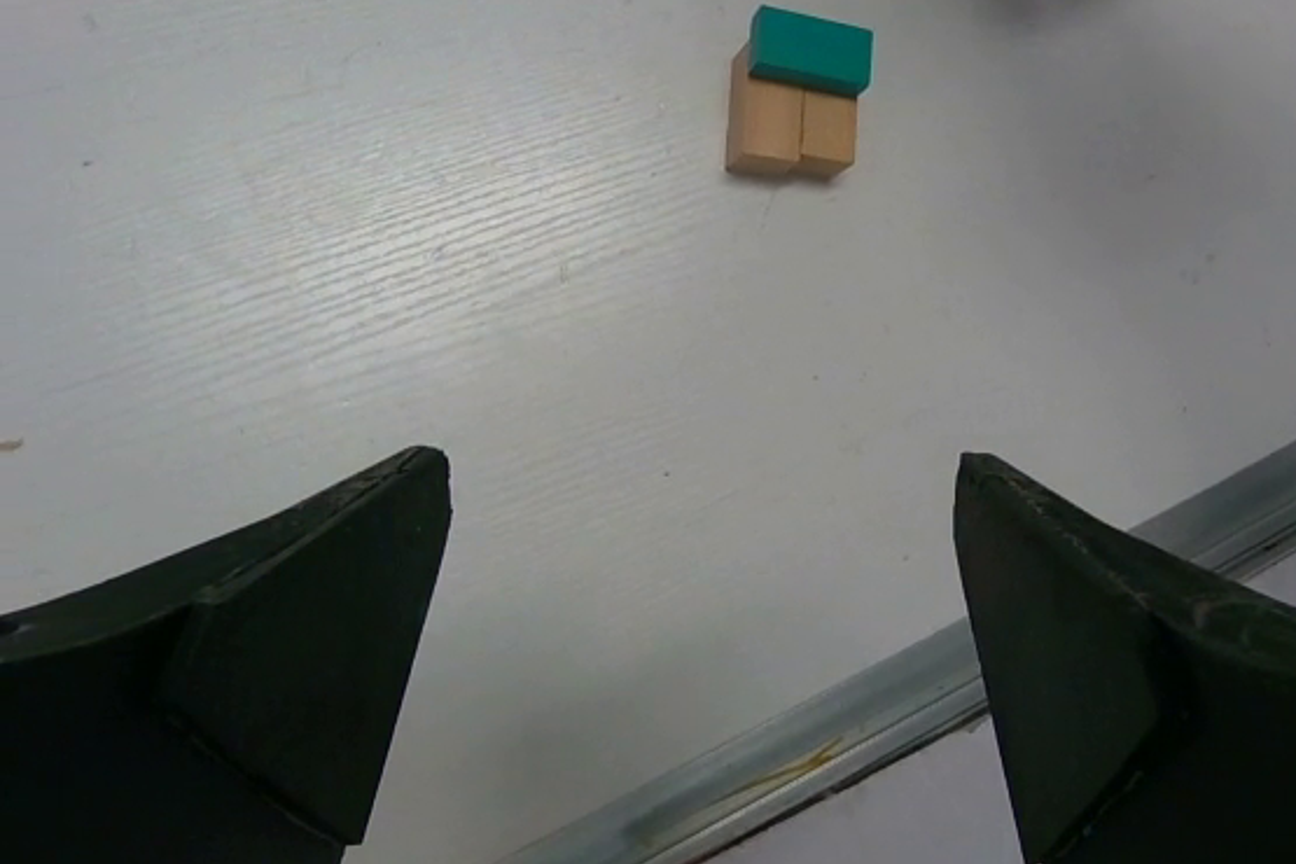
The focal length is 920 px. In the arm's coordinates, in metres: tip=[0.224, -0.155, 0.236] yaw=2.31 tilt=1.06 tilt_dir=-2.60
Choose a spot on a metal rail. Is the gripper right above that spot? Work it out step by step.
Metal rail: at (1276, 500)
Where the gripper would land: (533, 487)
Error right in the image ≈ 0.378 m
Error up in the image ≈ -0.005 m
Image right, in the arm's axes = (cos(yaw), sin(yaw)) = (cos(2.31), sin(2.31)) = (-0.674, 0.739)
Image up, in the arm's axes = (-sin(yaw), cos(yaw)) = (-0.739, -0.674)
Move = error right × image right + error up × image up = 0.378 × (-0.674, 0.739) + (-0.005) × (-0.739, -0.674) = (-0.251, 0.283) m
New position = tip + move = (0.224, -0.155) + (-0.251, 0.283) = (-0.027, 0.128) m
Length of the move = √((-0.251)² + 0.283²) = 0.378 m
Lined up (within 0.02 m)? 0.378 ≥ 0.02, so no
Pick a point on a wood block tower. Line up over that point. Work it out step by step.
Wood block tower: at (790, 122)
Where the gripper would land: (533, 487)
Error right in the image ≈ 0.096 m
Error up in the image ≈ 0.150 m
Image right, in the arm's axes = (cos(yaw), sin(yaw)) = (cos(2.31), sin(2.31)) = (-0.674, 0.739)
Image up, in the arm's axes = (-sin(yaw), cos(yaw)) = (-0.739, -0.674)
Move = error right × image right + error up × image up = 0.096 × (-0.674, 0.739) + 0.150 × (-0.739, -0.674) = (-0.176, -0.030) m
New position = tip + move = (0.224, -0.155) + (-0.176, -0.030) = (0.048, -0.185) m
Length of the move = √((-0.176)² + (-0.030)²) = 0.179 m
Lined up before the move (within 0.02 m)? 0.179 ≥ 0.02, so no
